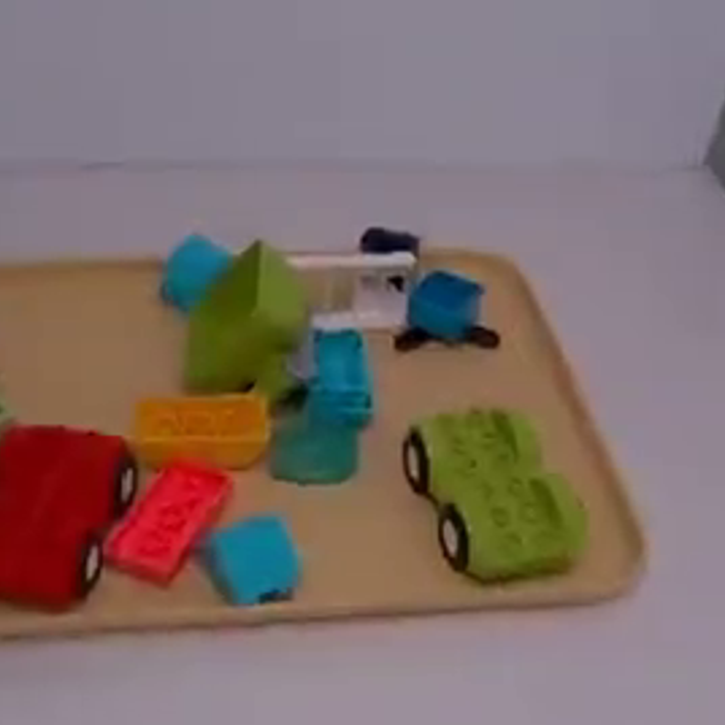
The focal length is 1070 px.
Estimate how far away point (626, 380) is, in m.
0.583
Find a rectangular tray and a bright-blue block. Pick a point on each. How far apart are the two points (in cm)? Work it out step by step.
Rectangular tray: at (90, 339), depth: about 58.0 cm
Bright-blue block: at (247, 555), depth: about 44.8 cm
Offset across the image: about 14.3 cm
Depth offset = 58.0 - 44.8 = 13.2 cm
Distance = sqrt(offset across the image^2 + depth offset^2) = sqrt(14.3^2 + 13.2^2) = 19.5 cm
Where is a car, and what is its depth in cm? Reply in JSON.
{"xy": [31, 542], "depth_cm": 44.4}
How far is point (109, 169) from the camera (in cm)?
72.3
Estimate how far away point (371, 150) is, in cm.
73.8
